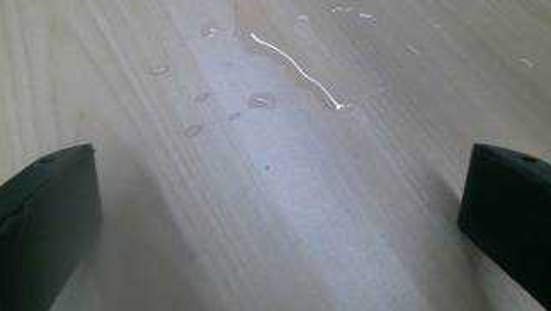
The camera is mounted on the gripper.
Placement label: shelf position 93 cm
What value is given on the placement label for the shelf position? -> 93 cm
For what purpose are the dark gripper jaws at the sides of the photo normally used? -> Grasping and holding objects
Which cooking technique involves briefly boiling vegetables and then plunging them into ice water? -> Blanching
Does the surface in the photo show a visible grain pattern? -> Yes, the surface shows a visible grain pattern.
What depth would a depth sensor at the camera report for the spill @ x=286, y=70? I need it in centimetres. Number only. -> 11.8
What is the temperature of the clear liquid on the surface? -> The temperature of the liquid cannot be determined from the photo.
